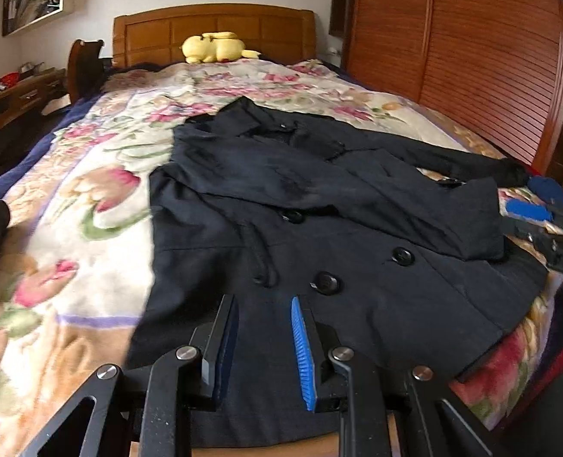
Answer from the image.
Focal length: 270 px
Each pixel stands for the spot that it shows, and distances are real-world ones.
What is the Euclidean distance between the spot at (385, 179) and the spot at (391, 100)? 24.1 inches
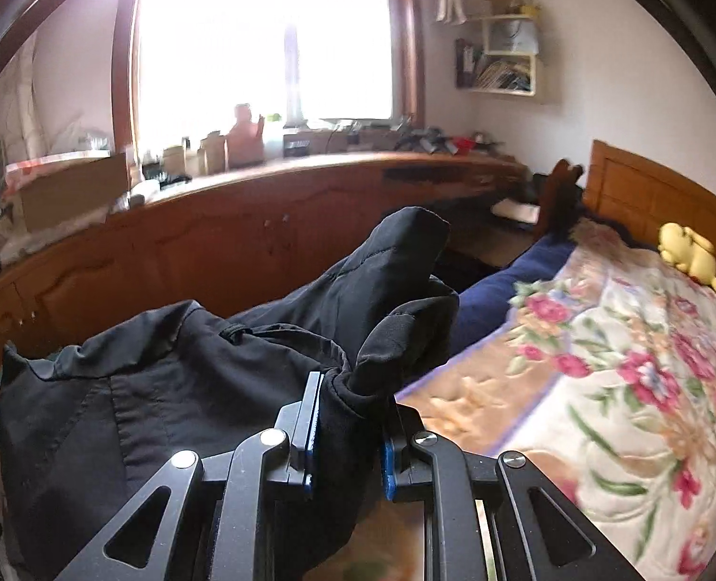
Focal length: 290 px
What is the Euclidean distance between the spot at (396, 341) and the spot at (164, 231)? 29.1 inches
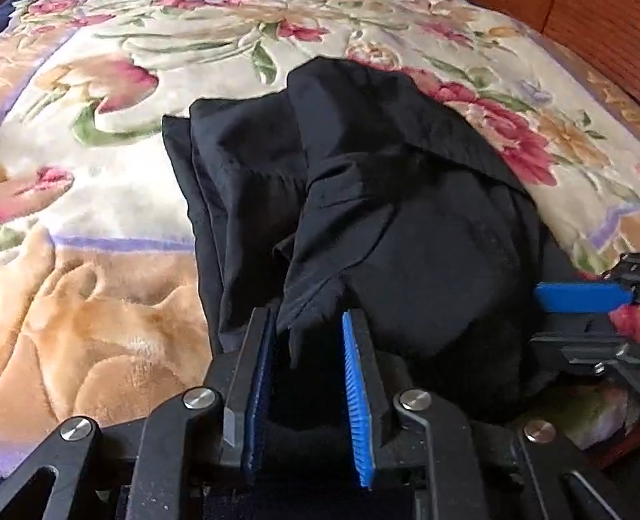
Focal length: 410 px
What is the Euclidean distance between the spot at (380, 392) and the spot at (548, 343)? 4.8 inches
